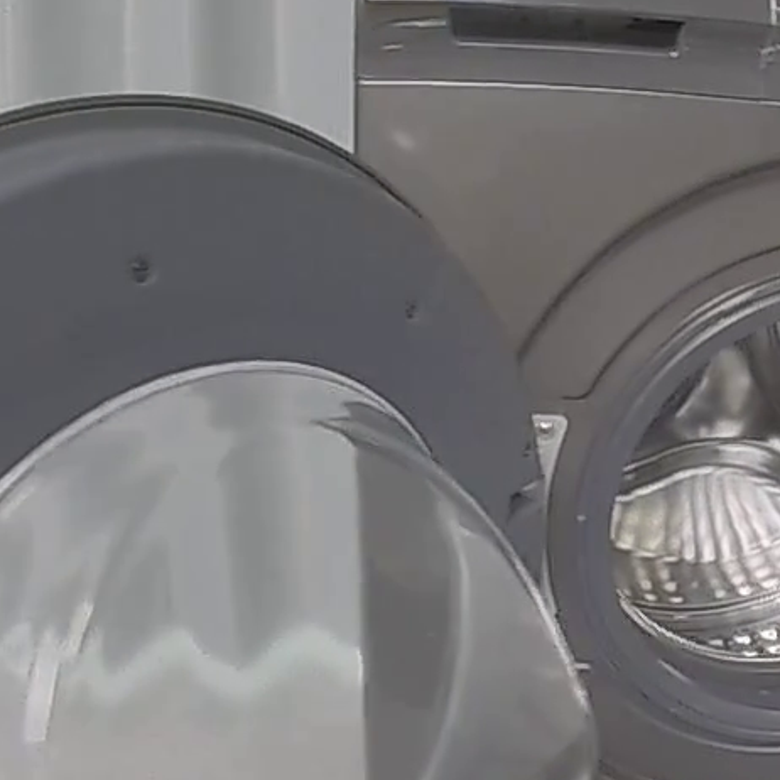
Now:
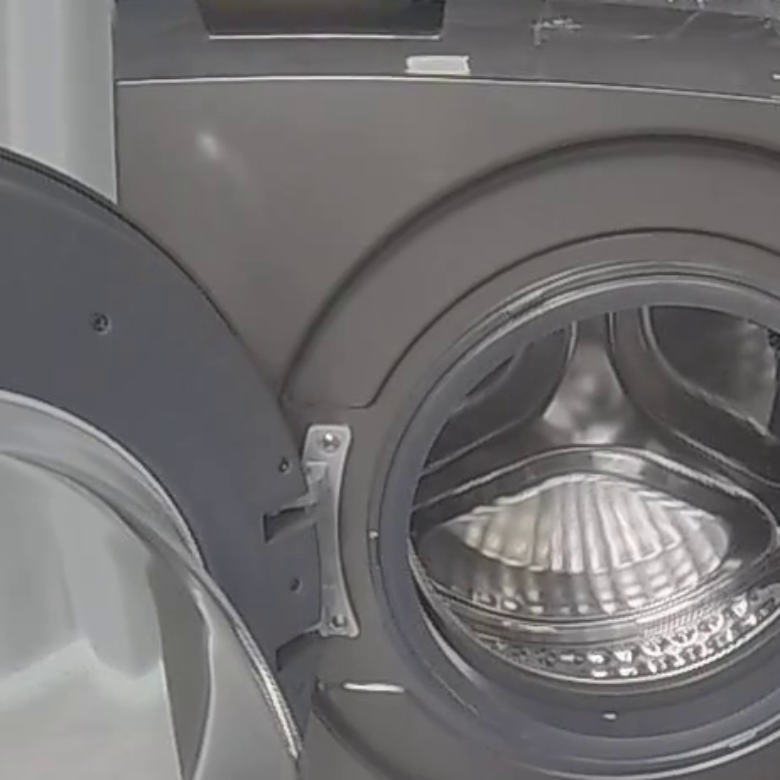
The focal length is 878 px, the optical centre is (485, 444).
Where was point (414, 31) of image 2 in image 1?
[651, 48]
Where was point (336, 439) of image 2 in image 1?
[553, 428]
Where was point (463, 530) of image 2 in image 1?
[610, 522]
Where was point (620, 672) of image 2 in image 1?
[769, 651]
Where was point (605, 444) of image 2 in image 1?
[731, 439]
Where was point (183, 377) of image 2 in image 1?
[465, 364]
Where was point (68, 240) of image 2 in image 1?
[392, 230]
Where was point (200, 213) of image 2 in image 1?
[437, 210]
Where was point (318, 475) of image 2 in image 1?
[540, 461]
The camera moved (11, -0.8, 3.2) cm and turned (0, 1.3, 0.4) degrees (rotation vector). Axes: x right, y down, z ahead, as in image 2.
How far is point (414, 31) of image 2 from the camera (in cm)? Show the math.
Match in image 1: (651, 48)
Lens distortion: too large to triangulate
Depth by eye: about 40.5 cm
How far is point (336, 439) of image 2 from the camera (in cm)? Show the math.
Match in image 1: (553, 428)
Lens distortion: small
Corrected for the turn = (553, 428) rotated by (0, -1.3, -0.4) degrees = (533, 428)
Disparity in x = 533 - 336 = 197 px
Pixels from centre = 533 - 485 = 48 px
Depth = (focal length * move right - pixels from centre * move ahead) / disparity = (878 * 11 - 48 * 3.2) / 197 = (9658 - 153.6) / 197 = 9504.4 / 197 = 48.2 cm
